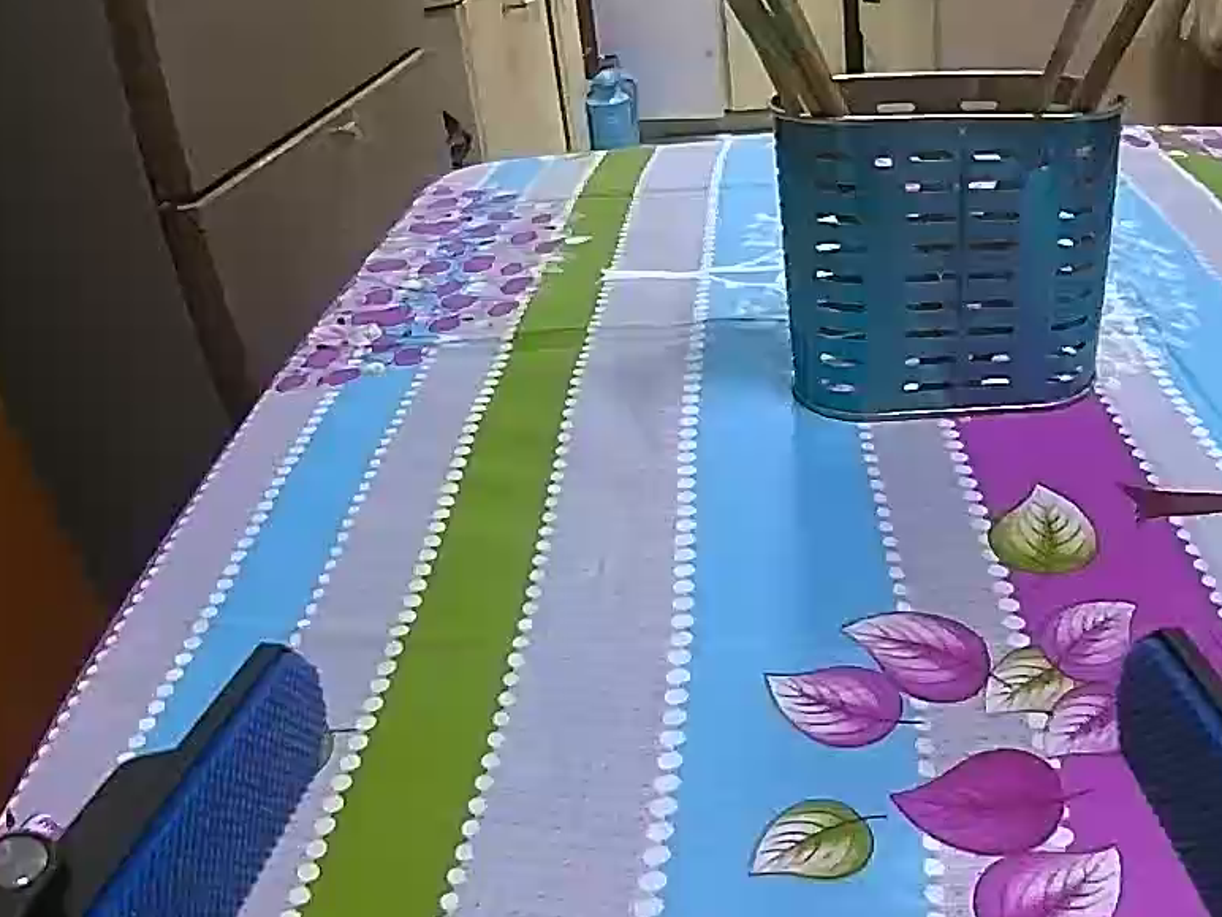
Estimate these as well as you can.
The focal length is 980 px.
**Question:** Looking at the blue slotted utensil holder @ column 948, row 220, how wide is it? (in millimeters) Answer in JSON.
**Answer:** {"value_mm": 147}

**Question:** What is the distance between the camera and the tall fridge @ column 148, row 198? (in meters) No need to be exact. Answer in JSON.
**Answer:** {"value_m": 0.73}

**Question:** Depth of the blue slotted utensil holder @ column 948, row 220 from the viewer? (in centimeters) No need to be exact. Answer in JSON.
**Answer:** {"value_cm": 39}

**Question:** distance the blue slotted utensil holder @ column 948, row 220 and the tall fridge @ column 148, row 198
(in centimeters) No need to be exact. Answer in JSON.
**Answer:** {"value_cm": 69}

